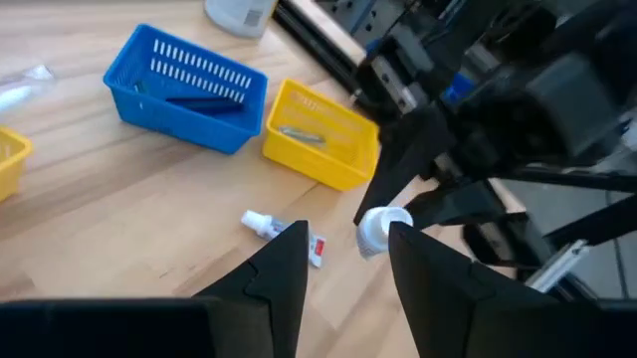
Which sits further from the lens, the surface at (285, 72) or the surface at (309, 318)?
The surface at (285, 72)
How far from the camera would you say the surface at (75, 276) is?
Approximately 249 mm
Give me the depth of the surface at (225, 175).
Approximately 370 mm
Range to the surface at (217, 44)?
Approximately 495 mm
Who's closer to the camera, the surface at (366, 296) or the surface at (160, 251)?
The surface at (160, 251)
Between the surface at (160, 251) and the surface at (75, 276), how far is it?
Approximately 64 mm
